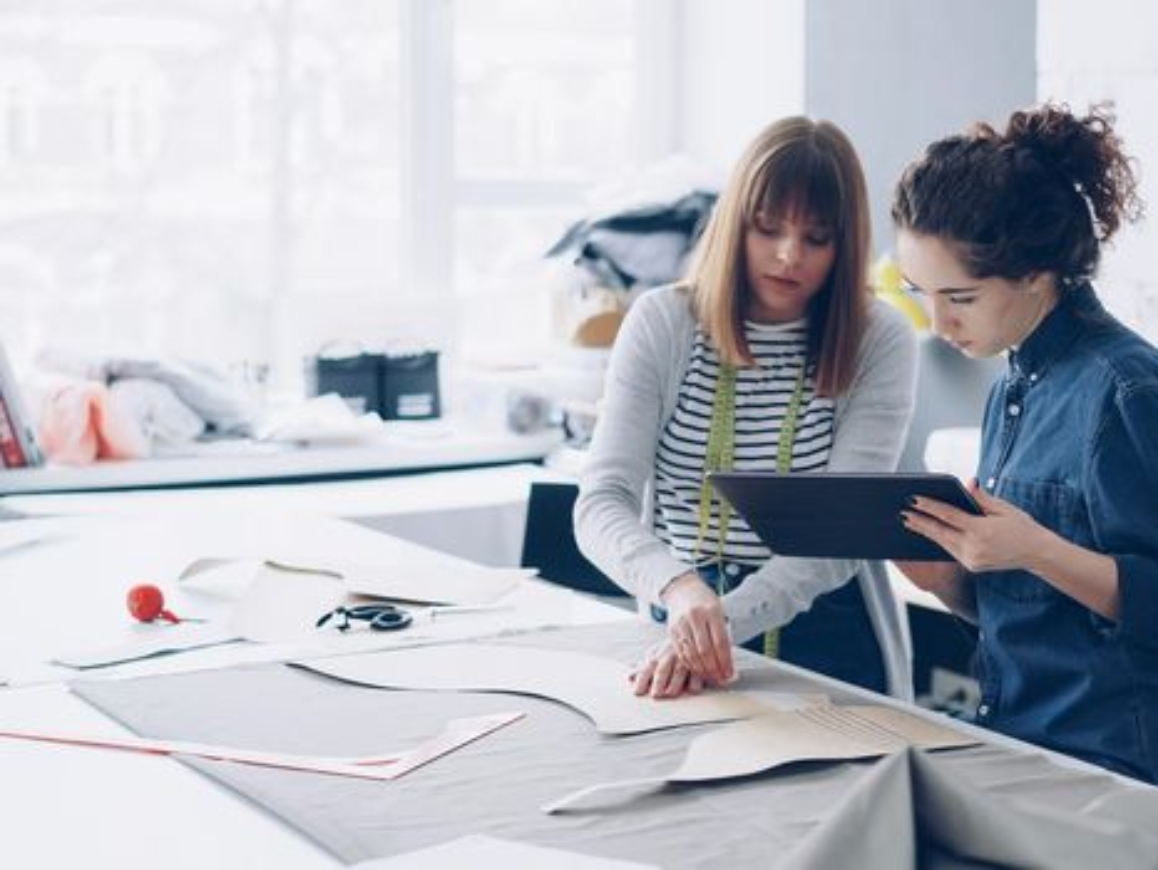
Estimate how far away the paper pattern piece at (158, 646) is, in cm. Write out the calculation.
Edges: (48, 663), (229, 627)
Physical span across the line of sight ≈ 21.1 cm
Apparent span = √((229 − 48)² + (663 − 627)²) = 185 px
Focal length ≈ 1930 px
Distance from the camera = focal length × physical span / apparent span = 1930 × 21.1 / 185 = 220.1 cm
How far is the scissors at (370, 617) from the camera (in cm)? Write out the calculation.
Edges: (316, 619), (413, 621)
Physical span across the line of sight ≈ 11.6 cm
Apparent span = √((413 − 316)² + (621 − 619)²) = 97 px
Distance from the camera = focal length × physical span / apparent span = 1930 × 11.6 / 97 = 230.8 cm
